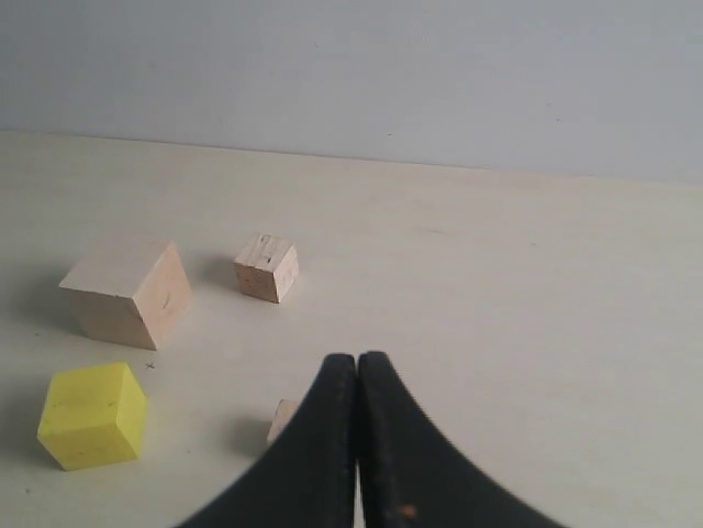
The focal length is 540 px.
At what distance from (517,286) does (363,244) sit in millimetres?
182

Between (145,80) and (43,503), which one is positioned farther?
(145,80)

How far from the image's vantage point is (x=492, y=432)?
18.20 inches

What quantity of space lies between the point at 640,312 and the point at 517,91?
290 mm

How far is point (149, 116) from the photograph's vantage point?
2.657 ft

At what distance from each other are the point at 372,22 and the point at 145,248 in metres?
0.36

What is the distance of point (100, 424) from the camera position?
423 millimetres

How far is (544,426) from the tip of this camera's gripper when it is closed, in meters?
0.40

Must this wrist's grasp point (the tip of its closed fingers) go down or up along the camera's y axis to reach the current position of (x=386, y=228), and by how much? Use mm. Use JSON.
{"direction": "up", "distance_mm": 51}

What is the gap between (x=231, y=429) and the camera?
18.85 inches

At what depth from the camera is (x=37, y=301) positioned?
1.984 ft

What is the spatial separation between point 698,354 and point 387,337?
0.29 m

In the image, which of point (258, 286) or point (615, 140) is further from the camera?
point (615, 140)

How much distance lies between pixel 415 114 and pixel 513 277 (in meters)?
0.25

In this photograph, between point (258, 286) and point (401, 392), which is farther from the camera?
point (258, 286)

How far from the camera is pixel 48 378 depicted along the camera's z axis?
528mm

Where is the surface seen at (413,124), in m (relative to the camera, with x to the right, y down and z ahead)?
(0.085, -0.157, 0.722)

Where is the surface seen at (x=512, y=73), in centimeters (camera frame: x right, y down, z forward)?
(19.2, -20.0, 64.5)

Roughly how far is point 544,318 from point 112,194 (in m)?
0.57

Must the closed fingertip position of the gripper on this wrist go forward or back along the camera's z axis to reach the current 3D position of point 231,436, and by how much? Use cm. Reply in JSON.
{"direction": "forward", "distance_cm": 35.3}

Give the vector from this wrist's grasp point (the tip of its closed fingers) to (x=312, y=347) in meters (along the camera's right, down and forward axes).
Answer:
(-0.039, 0.070, 0.419)

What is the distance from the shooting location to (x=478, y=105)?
2.236 ft

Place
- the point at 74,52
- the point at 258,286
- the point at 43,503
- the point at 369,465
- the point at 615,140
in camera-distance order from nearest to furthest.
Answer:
the point at 369,465
the point at 43,503
the point at 258,286
the point at 615,140
the point at 74,52

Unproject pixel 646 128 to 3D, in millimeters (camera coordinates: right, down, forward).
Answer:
(356, -137, 656)

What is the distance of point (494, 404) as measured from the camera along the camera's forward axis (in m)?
0.48

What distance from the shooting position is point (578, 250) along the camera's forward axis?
0.62 m

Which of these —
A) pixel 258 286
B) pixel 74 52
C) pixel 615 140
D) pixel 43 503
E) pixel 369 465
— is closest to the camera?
pixel 369 465
